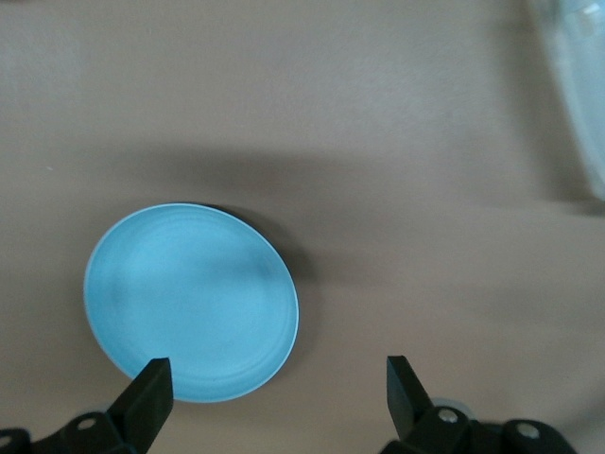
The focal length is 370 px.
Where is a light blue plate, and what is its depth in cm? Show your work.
Location: (185, 286)
Edge pixels: (92, 254), (291, 348)
Span in pixels = sqrt((291 - 92)**2 + (348 - 254)**2) = 220 px
Actual span ~ 20.4 cm
Depth = focal length * actual span / span in pixels = 370 * 20.4 / 220 = 34.3 cm
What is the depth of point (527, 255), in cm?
32.1
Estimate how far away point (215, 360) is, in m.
0.367
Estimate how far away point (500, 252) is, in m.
0.322
